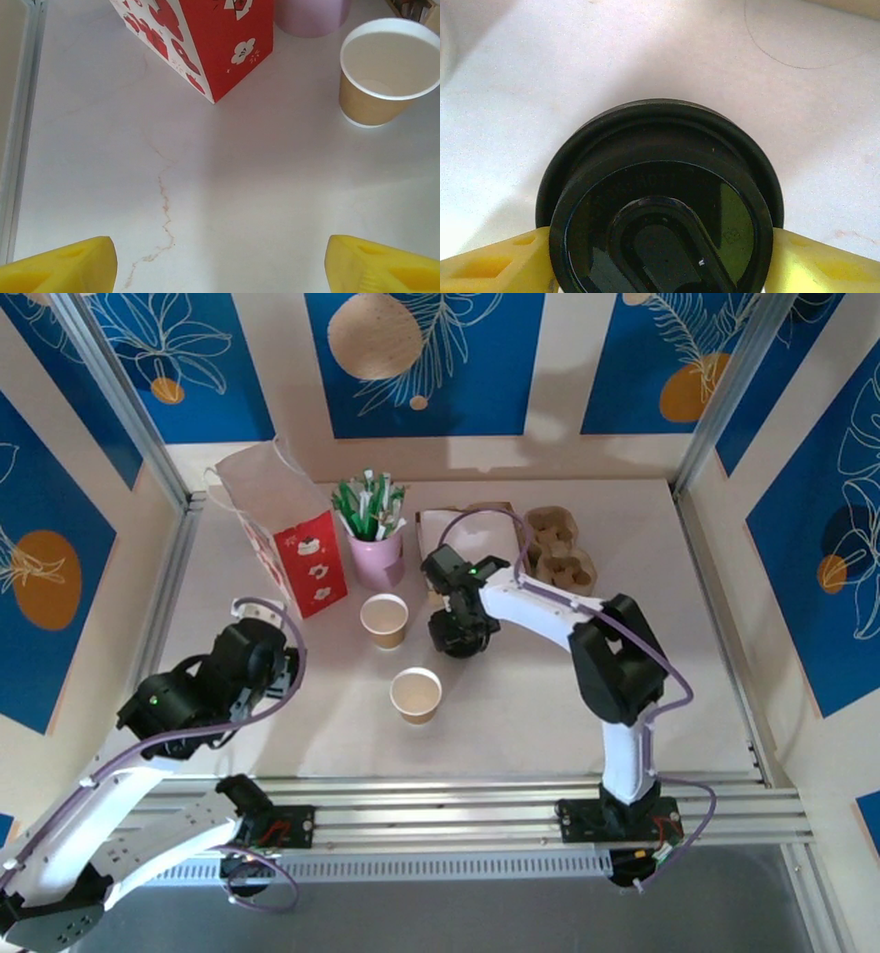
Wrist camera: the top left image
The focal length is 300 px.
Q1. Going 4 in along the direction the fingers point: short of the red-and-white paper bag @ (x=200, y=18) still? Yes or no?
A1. Yes.

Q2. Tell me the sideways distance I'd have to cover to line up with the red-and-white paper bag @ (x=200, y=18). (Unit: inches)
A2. Left: 0.7 in.

